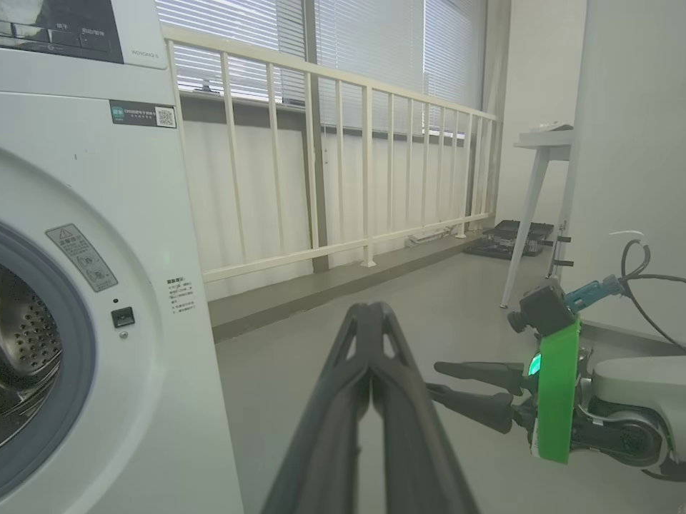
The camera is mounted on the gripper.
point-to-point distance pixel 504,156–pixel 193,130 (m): 2.03
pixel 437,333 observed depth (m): 1.27
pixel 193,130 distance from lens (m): 1.26
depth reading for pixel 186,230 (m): 0.45
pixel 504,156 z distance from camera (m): 2.42
